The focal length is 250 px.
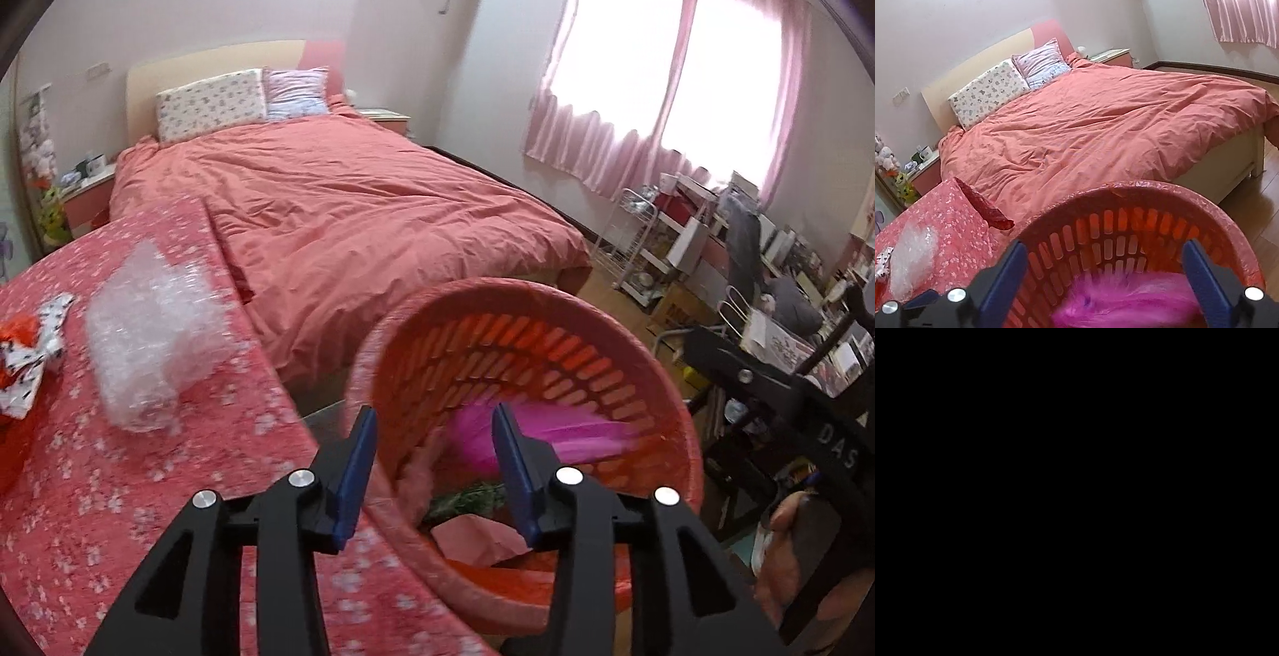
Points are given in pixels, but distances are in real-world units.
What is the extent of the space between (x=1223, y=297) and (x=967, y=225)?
442mm

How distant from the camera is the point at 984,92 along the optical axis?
2055 millimetres

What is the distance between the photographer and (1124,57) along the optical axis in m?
2.355

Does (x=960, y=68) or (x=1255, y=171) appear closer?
(x=1255, y=171)

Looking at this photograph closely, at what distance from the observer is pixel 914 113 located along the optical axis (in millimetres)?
2055

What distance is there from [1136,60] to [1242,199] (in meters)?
2.308

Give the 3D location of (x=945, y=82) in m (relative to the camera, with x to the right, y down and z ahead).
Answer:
(-1.225, -0.758, 2.037)

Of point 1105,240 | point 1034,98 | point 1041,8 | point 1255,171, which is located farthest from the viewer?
point 1041,8

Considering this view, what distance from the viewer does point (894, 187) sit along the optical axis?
205.4 cm

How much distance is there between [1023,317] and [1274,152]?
146.3 centimetres

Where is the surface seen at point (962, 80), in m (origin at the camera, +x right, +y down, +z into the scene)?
(-1.066, -0.773, 2.084)

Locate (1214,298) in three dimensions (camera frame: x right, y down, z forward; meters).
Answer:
(0.048, 0.047, 0.071)

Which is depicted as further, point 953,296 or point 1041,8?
point 1041,8

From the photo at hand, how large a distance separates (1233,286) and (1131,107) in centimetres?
106.0

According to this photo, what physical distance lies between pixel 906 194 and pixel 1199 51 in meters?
3.321

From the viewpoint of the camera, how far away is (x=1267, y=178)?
100.8 cm

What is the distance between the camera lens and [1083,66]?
6.928 ft

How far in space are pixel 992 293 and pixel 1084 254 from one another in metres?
0.274

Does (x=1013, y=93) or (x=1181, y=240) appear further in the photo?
(x=1013, y=93)

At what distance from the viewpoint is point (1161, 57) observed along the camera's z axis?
2872mm

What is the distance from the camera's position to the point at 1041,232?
30.5cm

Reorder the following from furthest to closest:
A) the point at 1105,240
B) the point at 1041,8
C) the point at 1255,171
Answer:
1. the point at 1041,8
2. the point at 1255,171
3. the point at 1105,240

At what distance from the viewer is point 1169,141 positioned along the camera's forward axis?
2.373ft
